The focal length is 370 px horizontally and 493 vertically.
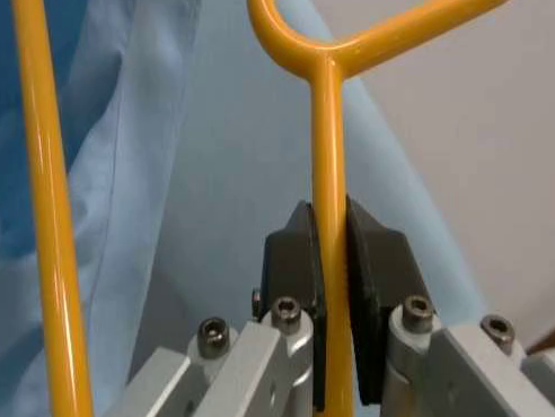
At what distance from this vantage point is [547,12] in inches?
20.84

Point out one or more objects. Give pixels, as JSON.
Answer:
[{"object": "orange hanger", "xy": [328, 127]}, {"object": "light blue garment", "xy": [128, 159]}]

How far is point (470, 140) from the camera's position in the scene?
0.583 metres

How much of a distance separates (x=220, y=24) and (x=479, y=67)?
40.0 cm

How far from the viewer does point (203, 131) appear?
0.555 meters

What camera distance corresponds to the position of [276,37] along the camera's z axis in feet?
0.473

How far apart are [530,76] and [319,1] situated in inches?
13.42

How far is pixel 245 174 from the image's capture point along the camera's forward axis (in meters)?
0.550

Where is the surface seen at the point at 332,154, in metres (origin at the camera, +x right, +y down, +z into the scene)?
(0.019, -0.014, 0.129)

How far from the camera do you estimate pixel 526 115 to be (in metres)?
0.558

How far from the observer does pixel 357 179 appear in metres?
0.523

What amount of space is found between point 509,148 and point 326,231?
1.900ft

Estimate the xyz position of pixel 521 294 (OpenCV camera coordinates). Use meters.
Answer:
(0.419, 0.110, 0.600)

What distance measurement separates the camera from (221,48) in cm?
53.5

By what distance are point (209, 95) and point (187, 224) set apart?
0.153m
